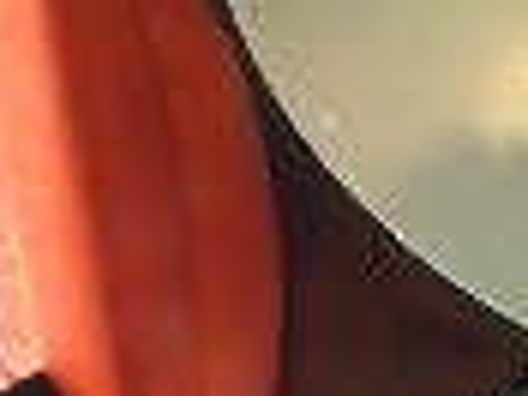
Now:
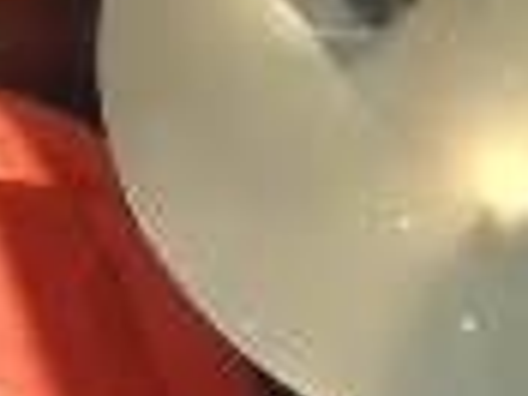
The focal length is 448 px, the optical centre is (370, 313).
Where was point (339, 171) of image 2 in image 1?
out of view
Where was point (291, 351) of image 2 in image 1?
[366, 164]
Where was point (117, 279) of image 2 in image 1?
[160, 86]
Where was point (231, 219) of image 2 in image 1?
[333, 9]
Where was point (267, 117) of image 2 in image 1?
out of view
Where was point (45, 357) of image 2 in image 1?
[71, 148]
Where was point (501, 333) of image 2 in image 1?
out of view
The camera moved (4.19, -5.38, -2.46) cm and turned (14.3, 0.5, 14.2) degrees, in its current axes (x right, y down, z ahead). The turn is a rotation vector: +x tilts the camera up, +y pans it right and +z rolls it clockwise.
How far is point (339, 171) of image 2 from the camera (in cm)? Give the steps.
In image 1: out of view, so can't triangulate
Estimated depth ~ 33.4 cm
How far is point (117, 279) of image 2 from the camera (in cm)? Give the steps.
In image 1: (160, 86)
Lens distortion: too large to triangulate
Estimated depth ~ 82.6 cm
